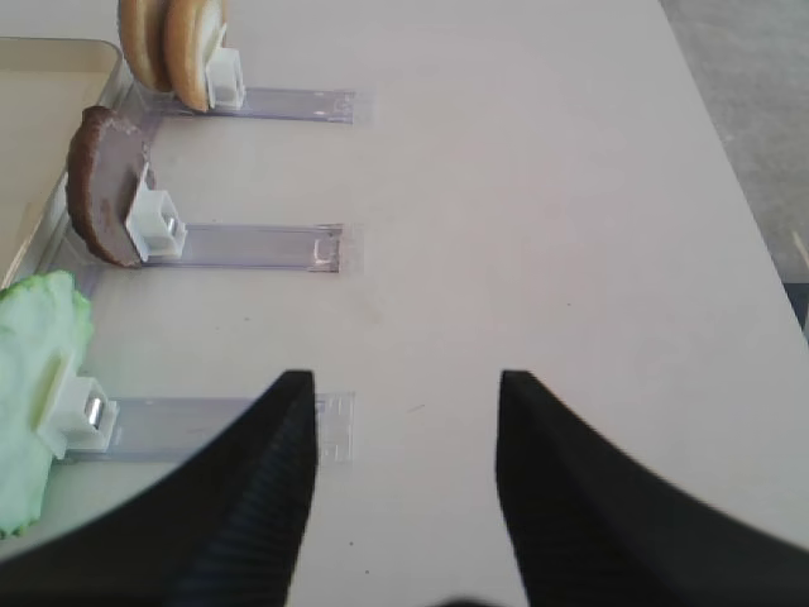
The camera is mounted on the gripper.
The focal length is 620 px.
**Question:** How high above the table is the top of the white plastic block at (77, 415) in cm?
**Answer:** 4.5 centimeters

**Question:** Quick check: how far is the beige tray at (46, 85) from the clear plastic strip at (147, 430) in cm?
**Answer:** 32.7 centimeters

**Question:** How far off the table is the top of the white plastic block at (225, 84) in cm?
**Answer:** 4.6 centimeters

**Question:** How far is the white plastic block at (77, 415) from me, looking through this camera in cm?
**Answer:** 29.4 centimeters

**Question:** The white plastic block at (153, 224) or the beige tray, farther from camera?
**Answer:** the beige tray

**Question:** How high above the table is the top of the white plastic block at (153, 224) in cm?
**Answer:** 4.3 centimeters

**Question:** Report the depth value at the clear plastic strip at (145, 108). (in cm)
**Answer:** 48.4 centimeters

